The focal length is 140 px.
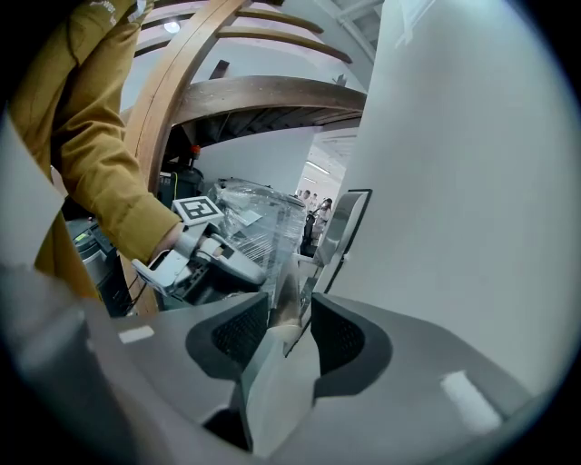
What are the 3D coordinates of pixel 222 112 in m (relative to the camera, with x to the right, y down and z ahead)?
(-0.346, -0.591, 0.521)

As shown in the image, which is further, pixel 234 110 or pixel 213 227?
pixel 234 110

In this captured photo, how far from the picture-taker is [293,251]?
3.689ft

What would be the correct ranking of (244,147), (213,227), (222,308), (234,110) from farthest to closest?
(244,147)
(234,110)
(213,227)
(222,308)

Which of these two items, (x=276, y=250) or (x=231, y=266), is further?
(x=276, y=250)

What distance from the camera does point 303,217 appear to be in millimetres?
1069

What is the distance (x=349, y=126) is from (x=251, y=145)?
141.4 cm

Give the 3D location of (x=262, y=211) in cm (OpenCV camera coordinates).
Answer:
(-18.0, -11.5, 84.0)

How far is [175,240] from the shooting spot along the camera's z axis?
157 millimetres

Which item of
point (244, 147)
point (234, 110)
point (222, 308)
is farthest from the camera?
point (244, 147)

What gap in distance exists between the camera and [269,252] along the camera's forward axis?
956 millimetres

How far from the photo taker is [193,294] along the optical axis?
0.170 meters

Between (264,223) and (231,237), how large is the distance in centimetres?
22.2

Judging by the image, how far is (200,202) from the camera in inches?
8.19

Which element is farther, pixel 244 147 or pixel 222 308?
pixel 244 147

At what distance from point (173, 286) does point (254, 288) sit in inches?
4.85

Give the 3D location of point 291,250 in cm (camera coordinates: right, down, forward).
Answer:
(0.2, 16.7, 109.5)

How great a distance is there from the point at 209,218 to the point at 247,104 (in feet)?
2.400

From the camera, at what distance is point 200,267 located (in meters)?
0.182

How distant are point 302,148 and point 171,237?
2.409 m

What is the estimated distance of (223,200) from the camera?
0.734 m

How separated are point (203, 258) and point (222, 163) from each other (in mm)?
1845

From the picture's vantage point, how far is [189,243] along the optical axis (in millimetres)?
165
